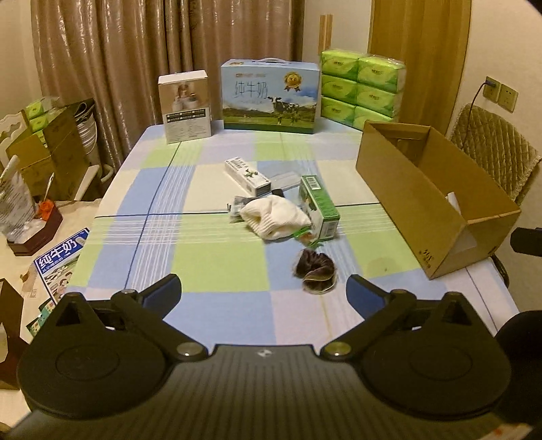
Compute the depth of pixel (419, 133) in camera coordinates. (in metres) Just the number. 0.528
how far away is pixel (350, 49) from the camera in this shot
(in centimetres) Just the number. 77.5
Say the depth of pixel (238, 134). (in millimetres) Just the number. 711
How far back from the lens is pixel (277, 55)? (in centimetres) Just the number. 134.8
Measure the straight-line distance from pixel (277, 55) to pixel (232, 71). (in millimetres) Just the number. 959
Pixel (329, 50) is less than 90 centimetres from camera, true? yep
